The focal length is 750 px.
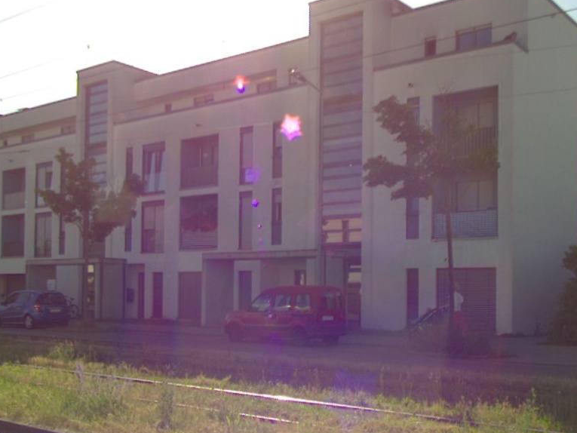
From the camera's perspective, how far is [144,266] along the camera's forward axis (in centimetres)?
3693

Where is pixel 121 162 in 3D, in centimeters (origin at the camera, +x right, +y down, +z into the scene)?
(-861, -268, 3863)

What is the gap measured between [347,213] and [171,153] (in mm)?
10450

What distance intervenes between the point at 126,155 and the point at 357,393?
29344mm

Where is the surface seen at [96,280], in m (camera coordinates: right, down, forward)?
(-8.86, 2.86, 34.11)

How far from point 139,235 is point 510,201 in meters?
18.8

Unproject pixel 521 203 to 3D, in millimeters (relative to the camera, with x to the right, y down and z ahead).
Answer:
(8059, -423, 26539)

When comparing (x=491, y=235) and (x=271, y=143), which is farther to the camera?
(x=271, y=143)

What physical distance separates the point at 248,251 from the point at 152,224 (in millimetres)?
6462

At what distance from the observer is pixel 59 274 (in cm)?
4111

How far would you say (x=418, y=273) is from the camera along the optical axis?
1096 inches

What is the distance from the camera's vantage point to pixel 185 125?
1415 inches

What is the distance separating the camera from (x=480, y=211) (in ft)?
87.5

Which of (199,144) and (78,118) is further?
(78,118)

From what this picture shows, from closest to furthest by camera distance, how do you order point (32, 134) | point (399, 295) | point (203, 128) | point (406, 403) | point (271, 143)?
point (406, 403) < point (399, 295) < point (271, 143) < point (203, 128) < point (32, 134)

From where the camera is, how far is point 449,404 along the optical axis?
953cm

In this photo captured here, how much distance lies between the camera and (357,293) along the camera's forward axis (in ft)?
97.5

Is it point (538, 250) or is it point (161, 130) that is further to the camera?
point (161, 130)

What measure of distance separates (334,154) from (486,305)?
865cm

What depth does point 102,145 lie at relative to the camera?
39855 millimetres

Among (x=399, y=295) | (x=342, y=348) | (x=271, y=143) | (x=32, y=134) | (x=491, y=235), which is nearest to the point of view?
(x=342, y=348)

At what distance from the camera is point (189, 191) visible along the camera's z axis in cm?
3531

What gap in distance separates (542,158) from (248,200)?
12219 mm
